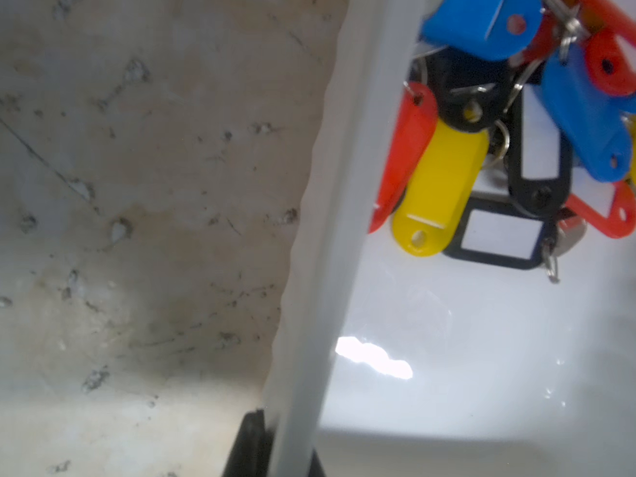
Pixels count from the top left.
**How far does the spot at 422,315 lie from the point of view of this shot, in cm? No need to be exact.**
About 14 cm.

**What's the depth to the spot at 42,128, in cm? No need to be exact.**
That's 9 cm.

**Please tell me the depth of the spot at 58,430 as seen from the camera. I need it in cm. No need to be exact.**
Close to 10 cm.

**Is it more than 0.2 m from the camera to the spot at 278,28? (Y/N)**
N

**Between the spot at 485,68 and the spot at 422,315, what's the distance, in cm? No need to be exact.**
~8 cm

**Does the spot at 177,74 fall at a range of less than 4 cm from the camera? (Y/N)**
N

